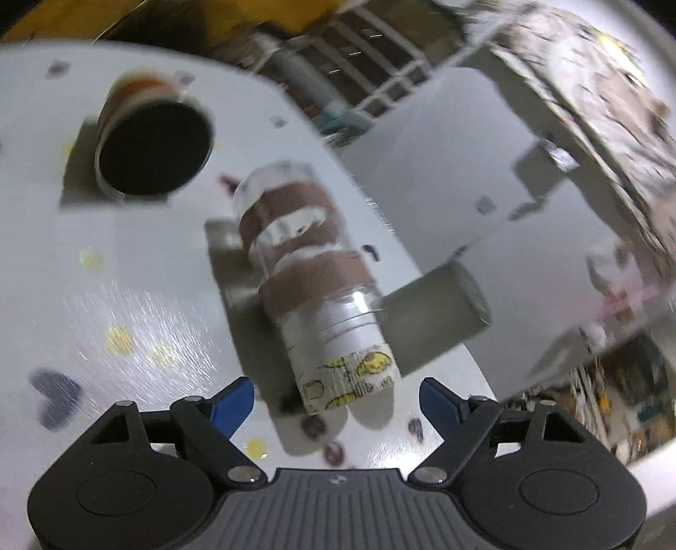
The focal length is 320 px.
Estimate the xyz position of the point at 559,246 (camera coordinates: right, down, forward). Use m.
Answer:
(0.706, -0.200, 0.807)

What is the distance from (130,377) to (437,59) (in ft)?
3.679

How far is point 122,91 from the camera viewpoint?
0.138 metres

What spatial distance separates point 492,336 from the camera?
3.283ft

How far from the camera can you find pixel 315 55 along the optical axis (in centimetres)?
77.3

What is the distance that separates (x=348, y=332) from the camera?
17.8 cm

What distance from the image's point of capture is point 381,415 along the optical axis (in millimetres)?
257

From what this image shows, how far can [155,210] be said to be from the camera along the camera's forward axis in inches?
7.51

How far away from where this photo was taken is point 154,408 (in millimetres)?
136

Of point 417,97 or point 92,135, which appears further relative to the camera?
point 417,97

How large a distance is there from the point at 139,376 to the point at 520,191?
1.050 meters

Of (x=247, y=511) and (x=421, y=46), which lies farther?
(x=421, y=46)

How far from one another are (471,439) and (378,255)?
1.153 feet

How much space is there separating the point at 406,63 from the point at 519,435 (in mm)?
968

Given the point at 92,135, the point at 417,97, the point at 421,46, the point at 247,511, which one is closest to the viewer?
the point at 247,511

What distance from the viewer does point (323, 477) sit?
0.060 metres

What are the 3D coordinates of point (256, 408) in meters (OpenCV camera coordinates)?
(-0.049, 0.060, 0.181)

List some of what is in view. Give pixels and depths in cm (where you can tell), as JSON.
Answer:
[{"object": "upside-down grey cup", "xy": [435, 322], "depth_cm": 22.8}, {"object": "brown band", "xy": [319, 282]}, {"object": "white table", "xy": [127, 296], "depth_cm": 15.1}]
